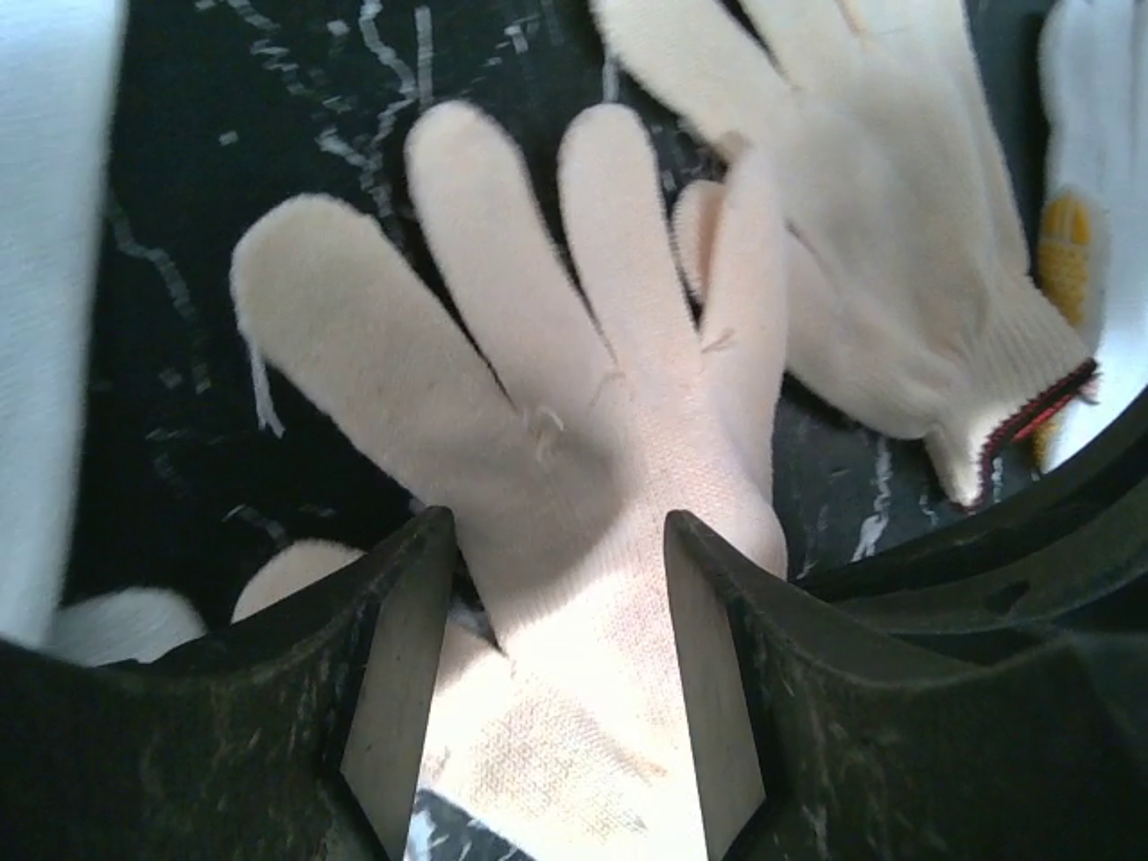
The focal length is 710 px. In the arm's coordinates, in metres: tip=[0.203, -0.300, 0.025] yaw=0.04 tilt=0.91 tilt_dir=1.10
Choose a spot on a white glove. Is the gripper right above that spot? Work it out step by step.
White glove: pixel (1095, 43)
Where the gripper would land: (547, 521)
Gap right in the picture ~ 0.221 m
Gap up in the picture ~ 0.146 m
Picture right, in the arm's axes = (cos(yaw), sin(yaw)) = (cos(0.04), sin(0.04)) = (0.999, 0.040)
Picture up, in the arm's axes = (-sin(yaw), cos(yaw)) = (-0.040, 0.999)
Move = gap right * picture right + gap up * picture up = 0.221 * (0.999, 0.040) + 0.146 * (-0.040, 0.999) = (0.215, 0.155) m
Goal = tip + move = (0.203, -0.300) + (0.215, 0.155) = (0.418, -0.145) m
Length of the move = sqrt(0.215**2 + 0.155**2) = 0.265 m
Lined up (within 0.02 m)? 0.265 >= 0.02, so no
